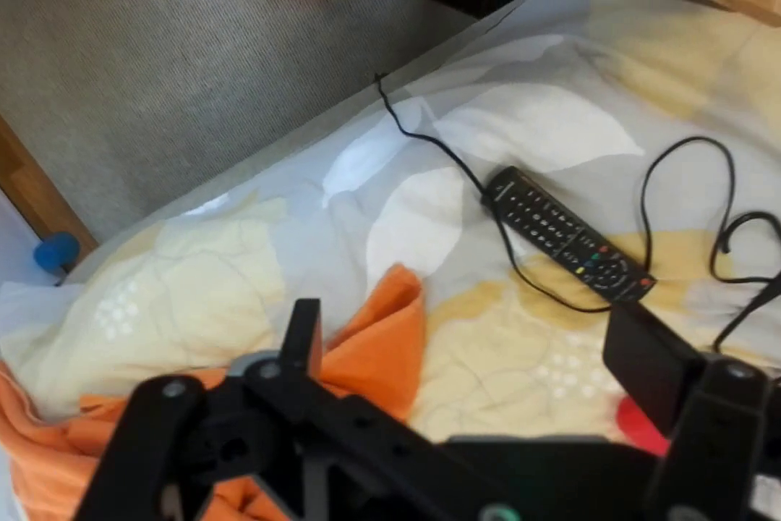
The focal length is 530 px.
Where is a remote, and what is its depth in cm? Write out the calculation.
Location: (568, 234)
Edge pixels: (491, 180), (641, 298)
Span in pixels = √((641 − 491)² + (298 − 180)²) = 191 px
True span ≈ 21.1 cm
Depth = focal length × true span / span in pixels = 530 × 21.1 / 191 = 58.5 cm
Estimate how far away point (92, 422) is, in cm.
58.9
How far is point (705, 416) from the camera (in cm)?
9.3
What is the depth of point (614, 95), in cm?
51.8
